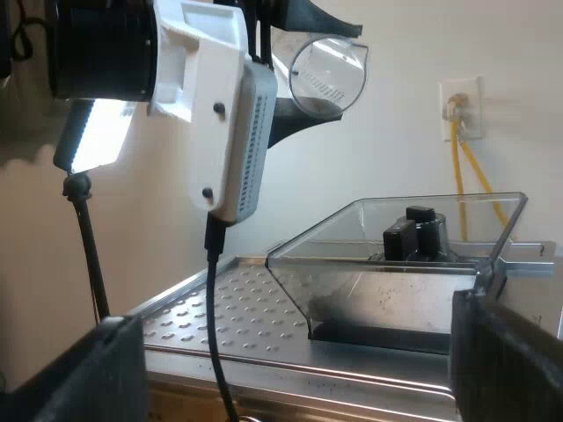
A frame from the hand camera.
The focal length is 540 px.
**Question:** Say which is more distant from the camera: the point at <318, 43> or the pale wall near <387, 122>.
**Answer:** pale wall near <387, 122>

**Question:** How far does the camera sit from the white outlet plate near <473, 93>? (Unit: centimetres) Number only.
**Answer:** 106.9

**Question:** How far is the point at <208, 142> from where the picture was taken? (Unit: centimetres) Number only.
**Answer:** 27.7

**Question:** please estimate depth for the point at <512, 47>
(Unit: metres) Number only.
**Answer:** 1.021

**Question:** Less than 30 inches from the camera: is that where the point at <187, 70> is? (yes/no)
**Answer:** yes

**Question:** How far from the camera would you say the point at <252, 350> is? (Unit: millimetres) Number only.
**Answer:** 336

